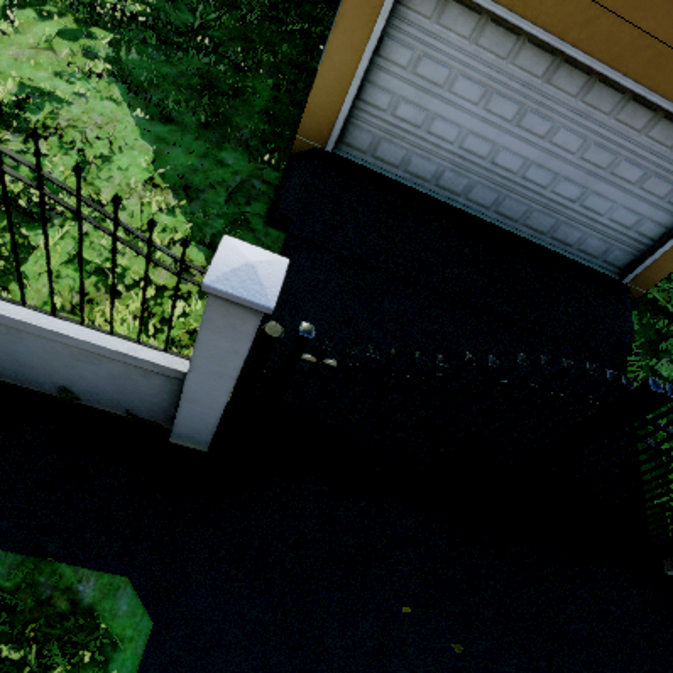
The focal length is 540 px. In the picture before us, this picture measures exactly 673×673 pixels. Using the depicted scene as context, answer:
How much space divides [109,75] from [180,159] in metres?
1.63

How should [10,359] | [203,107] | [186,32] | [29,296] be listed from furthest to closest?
[186,32]
[203,107]
[29,296]
[10,359]

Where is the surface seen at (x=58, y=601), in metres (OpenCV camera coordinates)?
(-2.06, 1.99, 4.28)

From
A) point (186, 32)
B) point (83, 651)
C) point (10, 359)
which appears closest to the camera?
point (83, 651)

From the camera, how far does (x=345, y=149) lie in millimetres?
7573

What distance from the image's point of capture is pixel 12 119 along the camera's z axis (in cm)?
648

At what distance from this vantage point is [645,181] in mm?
7040

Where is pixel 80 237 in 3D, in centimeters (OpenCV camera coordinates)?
(-152, -60, 341)

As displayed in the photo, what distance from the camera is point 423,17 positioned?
19.8 feet

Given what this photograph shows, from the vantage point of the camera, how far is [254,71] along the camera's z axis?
856 cm

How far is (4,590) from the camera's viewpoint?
13.8 ft

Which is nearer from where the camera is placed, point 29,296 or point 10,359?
point 10,359

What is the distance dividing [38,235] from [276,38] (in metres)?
5.72

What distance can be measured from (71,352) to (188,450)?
1386 millimetres

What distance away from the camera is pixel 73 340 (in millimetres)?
4248

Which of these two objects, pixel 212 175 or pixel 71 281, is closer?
pixel 71 281

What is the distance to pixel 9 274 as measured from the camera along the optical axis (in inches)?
217

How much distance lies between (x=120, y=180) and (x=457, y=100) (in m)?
4.18

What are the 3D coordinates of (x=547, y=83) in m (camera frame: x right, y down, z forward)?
(2.56, -3.06, 6.32)

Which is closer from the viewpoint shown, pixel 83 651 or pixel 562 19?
pixel 83 651

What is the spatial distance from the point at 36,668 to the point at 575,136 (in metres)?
7.68

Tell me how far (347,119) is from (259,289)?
15.6 feet

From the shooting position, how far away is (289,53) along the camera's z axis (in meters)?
9.09
